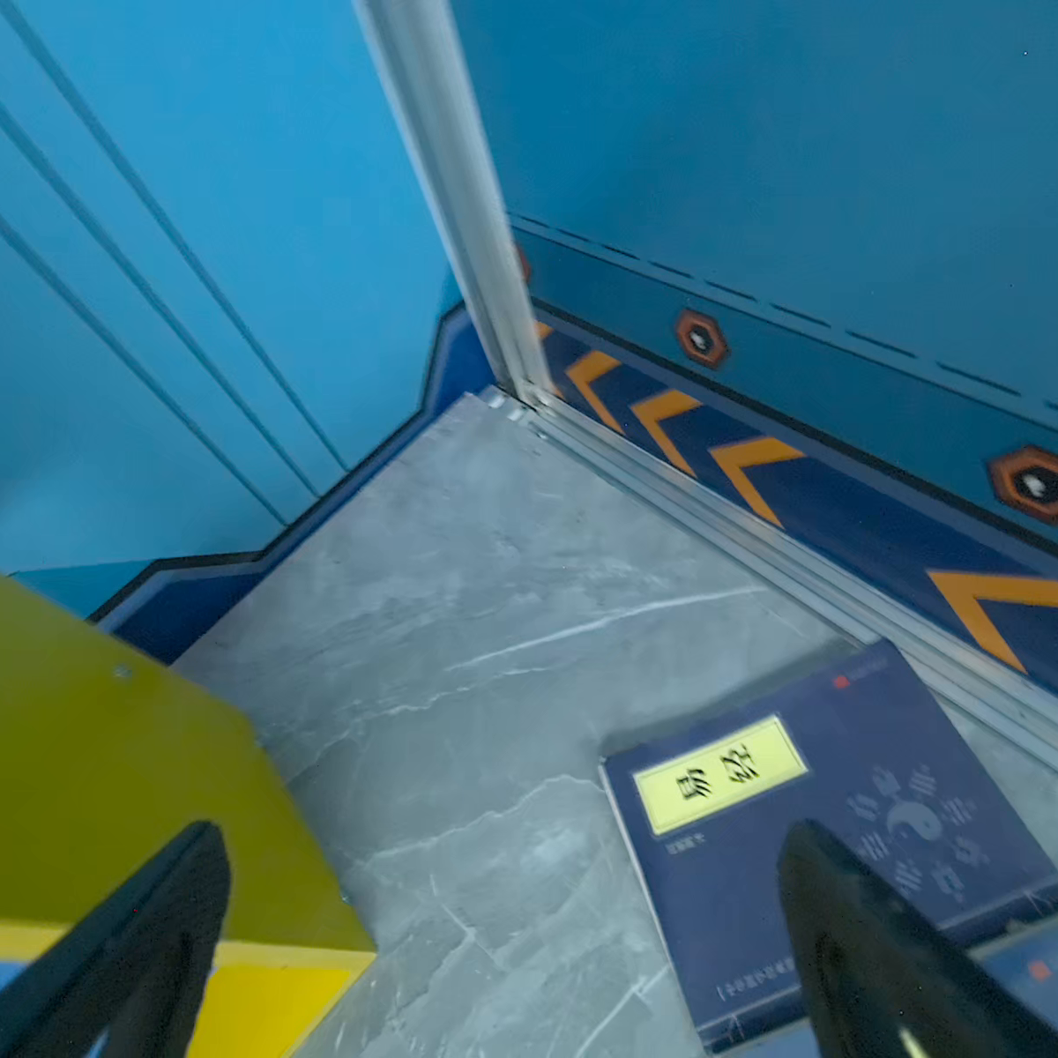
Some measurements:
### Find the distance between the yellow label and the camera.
33.8cm

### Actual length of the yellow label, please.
8.9cm

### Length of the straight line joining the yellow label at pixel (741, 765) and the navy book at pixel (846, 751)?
5.6cm

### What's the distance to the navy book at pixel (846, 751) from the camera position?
32.4cm

